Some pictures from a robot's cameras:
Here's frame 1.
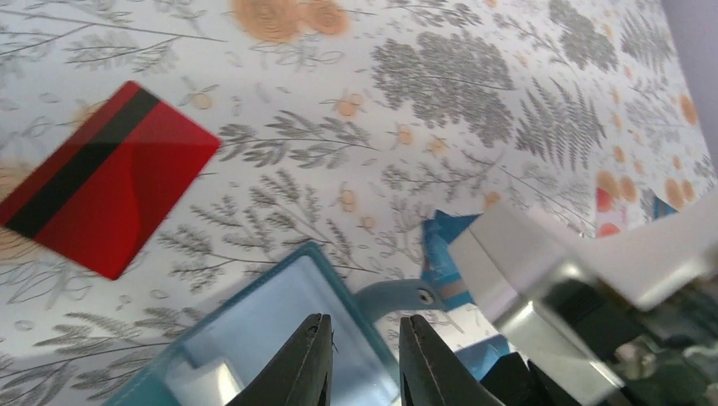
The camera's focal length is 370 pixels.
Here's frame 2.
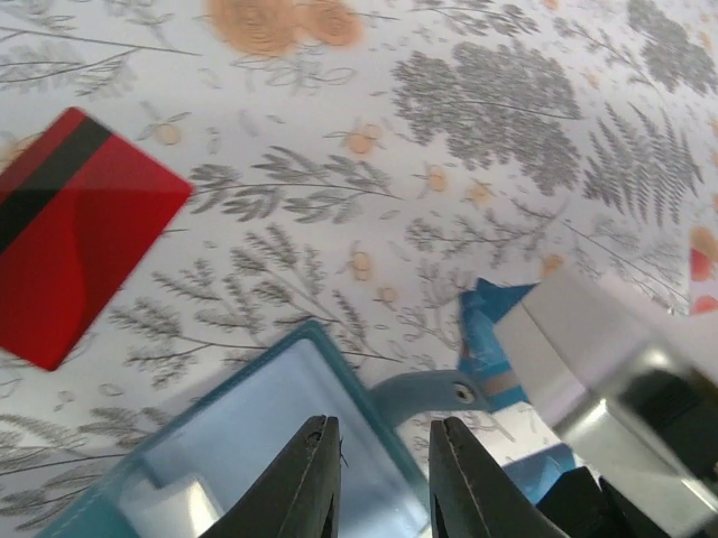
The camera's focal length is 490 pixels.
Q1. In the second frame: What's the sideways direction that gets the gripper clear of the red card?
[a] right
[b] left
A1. a

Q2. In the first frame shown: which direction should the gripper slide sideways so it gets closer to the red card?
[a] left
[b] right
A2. a

